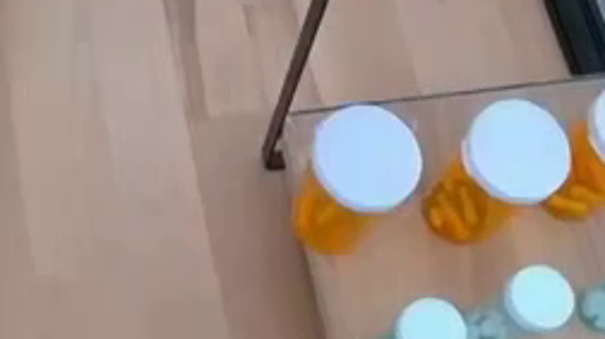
How long is the orange bottle at (368,159) at its longest point? Use mm. Just the number. 69
Depth reading at the orange bottle at (368,159)? Use mm. Just the number. 319
Measure the width of the orange bottle at (368,159) from the image. Use mm. Just the number. 40
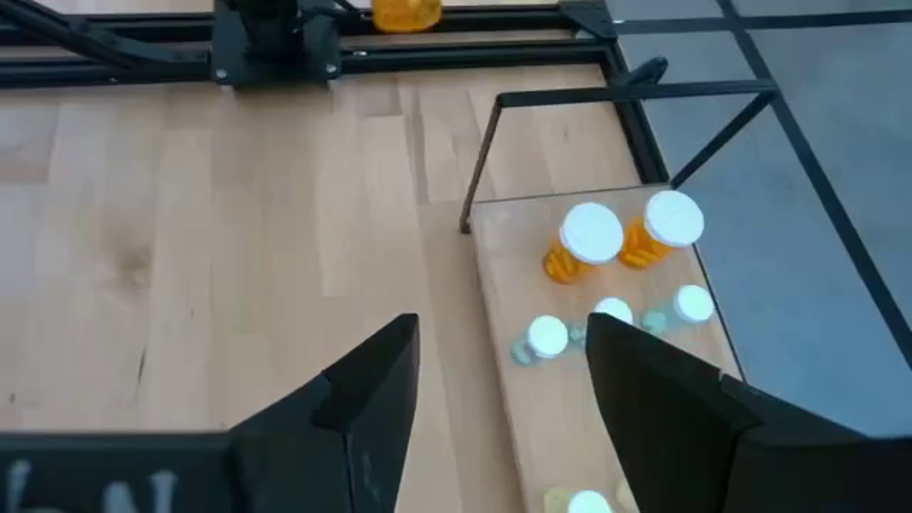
Depth reading at the white cap at (590,228)? Use mm. Just the number. 332
Measure the width of the white cap at (590,228) from the image. Use mm. Just the number. 46
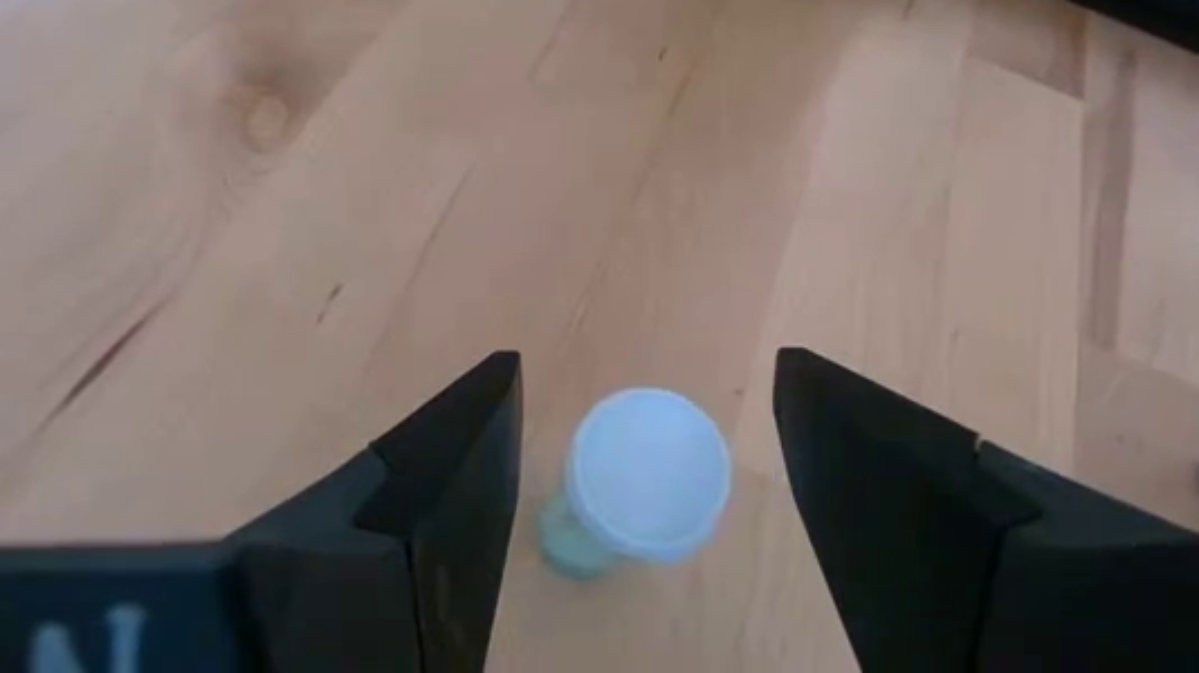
Depth reading at the white cap? Use mm. Just the number. 115
